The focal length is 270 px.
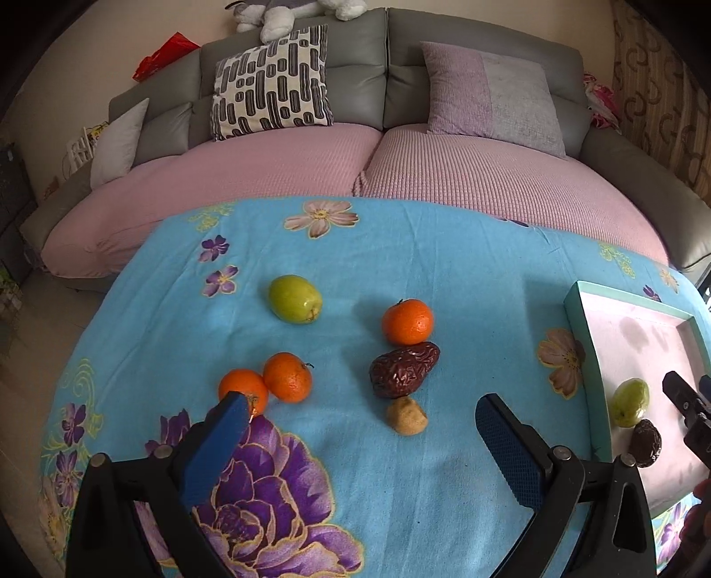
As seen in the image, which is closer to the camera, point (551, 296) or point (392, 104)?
point (551, 296)

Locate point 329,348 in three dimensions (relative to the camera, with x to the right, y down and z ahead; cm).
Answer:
(-2.4, 2.7, 20.8)

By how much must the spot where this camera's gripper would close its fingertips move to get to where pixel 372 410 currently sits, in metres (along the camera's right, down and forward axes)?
(0.008, 0.030, 0.046)

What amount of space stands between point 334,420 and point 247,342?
3.85 inches

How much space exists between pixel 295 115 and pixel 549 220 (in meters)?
0.664

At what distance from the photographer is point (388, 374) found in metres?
0.167

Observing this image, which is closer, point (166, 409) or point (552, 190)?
point (166, 409)

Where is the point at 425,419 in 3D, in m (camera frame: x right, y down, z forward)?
(0.041, 0.066, 0.157)

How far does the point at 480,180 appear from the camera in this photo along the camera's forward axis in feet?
1.244

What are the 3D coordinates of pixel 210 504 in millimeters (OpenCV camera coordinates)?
(-99, 126, 127)

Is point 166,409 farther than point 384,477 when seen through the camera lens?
Yes

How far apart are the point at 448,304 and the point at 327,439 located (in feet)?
0.484

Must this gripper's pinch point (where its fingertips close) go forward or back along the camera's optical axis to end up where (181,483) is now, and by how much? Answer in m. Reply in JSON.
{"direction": "back", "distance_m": 0.078}

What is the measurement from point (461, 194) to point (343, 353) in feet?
1.023

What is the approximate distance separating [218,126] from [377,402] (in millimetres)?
860

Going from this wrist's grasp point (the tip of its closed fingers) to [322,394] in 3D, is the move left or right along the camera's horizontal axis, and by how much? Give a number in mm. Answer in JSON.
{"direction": "left", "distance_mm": 26}

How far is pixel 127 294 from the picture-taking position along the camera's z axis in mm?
240

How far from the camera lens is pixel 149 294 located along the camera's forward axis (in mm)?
242

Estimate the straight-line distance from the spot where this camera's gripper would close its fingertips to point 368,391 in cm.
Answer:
5.8

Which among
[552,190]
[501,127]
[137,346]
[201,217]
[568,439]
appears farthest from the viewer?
[501,127]

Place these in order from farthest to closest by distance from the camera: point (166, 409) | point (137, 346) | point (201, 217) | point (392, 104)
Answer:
1. point (392, 104)
2. point (201, 217)
3. point (137, 346)
4. point (166, 409)

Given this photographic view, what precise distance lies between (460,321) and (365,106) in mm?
803

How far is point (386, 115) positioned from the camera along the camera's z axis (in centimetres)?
70.4

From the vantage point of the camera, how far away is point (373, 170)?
456mm

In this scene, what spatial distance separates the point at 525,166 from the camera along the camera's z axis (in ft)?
1.377

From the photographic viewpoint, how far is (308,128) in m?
0.604

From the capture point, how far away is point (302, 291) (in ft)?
0.685
